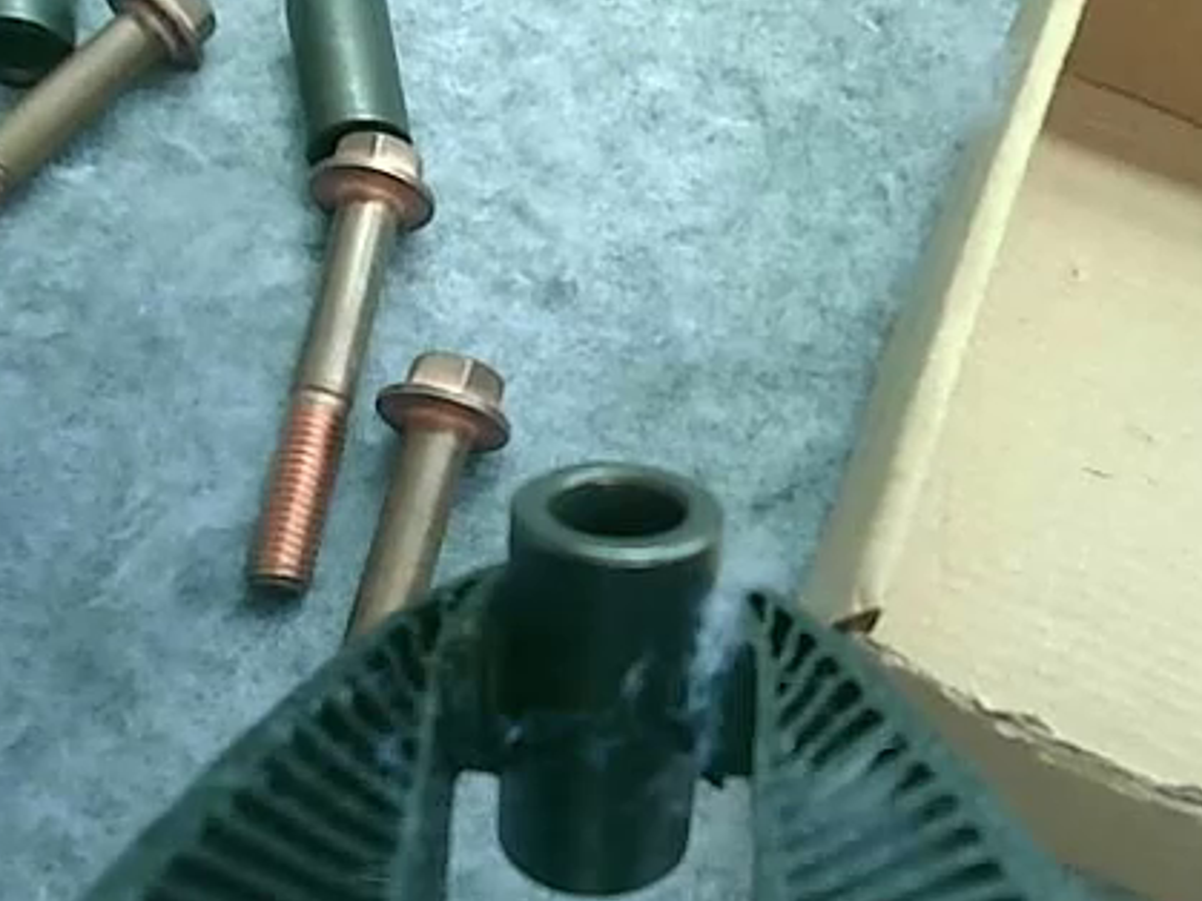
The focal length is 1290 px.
Input: What's the span of the dark sleeve along its longest direction?
Output: 3.8 centimetres.
Input: The dark sleeve — depth?
Output: 10.6 centimetres.
Input: Teleop here, how wide is the dark sleeve so I can set the jaws?
Output: 1.9 centimetres.
